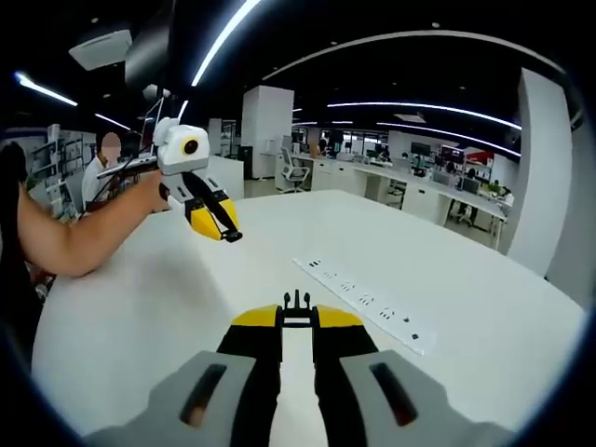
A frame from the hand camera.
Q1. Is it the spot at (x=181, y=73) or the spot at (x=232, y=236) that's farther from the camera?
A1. The spot at (x=181, y=73)

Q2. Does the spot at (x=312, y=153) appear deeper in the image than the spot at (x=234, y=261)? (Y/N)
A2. Y

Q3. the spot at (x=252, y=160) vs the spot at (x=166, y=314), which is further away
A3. The spot at (x=252, y=160)

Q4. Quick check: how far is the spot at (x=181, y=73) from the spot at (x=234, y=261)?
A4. Roughly 184.8 inches

